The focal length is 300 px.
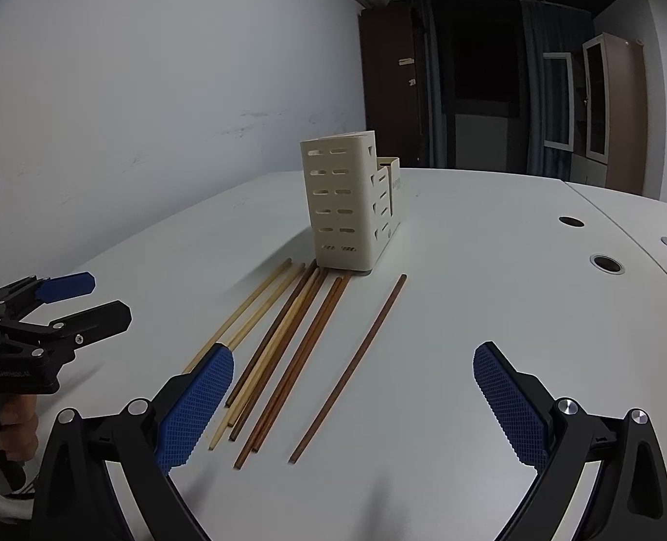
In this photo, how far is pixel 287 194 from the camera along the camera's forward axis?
0.770 m

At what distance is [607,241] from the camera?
1.204 feet

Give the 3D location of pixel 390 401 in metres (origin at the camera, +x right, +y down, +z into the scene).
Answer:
(0.040, 0.096, 0.199)

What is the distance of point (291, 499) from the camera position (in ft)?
0.451

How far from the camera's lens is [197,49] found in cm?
78.0

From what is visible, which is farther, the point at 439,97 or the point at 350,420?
the point at 439,97

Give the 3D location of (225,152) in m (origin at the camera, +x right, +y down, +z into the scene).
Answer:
(-0.436, -0.464, 1.057)

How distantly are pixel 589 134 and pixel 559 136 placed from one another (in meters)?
0.587

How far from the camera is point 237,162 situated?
1.131 m

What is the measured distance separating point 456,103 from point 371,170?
322.1 centimetres

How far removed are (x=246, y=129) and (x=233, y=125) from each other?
0.249ft

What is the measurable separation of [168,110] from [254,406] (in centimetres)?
99.2

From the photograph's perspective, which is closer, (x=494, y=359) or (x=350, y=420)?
(x=494, y=359)

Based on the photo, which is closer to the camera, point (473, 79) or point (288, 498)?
point (288, 498)

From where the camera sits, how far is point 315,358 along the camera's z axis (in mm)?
248

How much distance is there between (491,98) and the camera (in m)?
2.457

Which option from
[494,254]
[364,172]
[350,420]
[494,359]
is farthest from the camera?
[494,254]

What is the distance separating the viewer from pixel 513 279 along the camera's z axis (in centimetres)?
31.5

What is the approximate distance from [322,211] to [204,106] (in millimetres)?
911

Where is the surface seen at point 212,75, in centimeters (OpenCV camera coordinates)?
(-48.0, -73.4, 88.5)

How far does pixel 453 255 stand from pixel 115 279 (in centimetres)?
55.8

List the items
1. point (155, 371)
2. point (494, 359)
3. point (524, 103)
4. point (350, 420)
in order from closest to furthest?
1. point (494, 359)
2. point (350, 420)
3. point (155, 371)
4. point (524, 103)

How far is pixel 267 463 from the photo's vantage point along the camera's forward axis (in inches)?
6.33
